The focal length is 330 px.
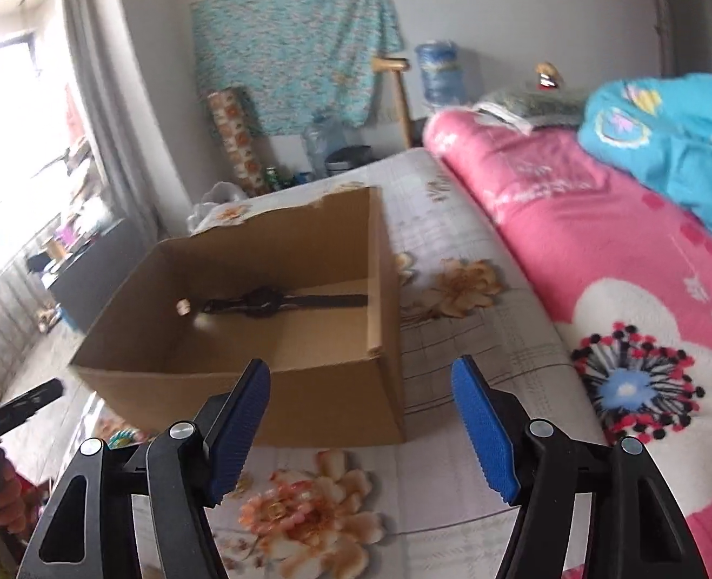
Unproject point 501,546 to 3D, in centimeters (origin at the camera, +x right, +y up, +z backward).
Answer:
(8.6, -15.5, -14.1)

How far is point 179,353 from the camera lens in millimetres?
341

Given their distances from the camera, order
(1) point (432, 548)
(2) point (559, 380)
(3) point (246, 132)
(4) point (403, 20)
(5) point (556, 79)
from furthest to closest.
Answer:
(3) point (246, 132)
(4) point (403, 20)
(5) point (556, 79)
(2) point (559, 380)
(1) point (432, 548)

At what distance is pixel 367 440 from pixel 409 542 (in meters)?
0.08

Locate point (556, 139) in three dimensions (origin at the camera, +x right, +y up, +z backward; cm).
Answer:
(39.1, 29.1, -51.4)

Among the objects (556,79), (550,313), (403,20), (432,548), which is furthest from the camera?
(403,20)

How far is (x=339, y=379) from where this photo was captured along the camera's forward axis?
16.2cm

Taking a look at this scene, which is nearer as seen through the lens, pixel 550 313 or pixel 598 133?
pixel 550 313

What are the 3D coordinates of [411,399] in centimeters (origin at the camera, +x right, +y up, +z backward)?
(4.2, -8.5, -24.5)

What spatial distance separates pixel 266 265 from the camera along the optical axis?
38.3cm

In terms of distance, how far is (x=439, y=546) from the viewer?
154 millimetres

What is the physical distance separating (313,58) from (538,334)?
6.921ft

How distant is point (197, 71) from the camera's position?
5.576 feet

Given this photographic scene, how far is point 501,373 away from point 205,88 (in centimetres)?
239.2

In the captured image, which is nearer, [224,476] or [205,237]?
[224,476]

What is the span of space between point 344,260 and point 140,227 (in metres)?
1.83

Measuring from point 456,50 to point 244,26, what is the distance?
131.6 cm

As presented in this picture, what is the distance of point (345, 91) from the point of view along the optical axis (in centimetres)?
183.5

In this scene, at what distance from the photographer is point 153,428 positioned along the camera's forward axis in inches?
9.04

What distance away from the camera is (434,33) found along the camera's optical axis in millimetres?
1533

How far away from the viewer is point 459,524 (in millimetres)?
163

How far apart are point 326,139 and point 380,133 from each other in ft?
1.25

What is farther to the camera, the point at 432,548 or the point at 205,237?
the point at 205,237
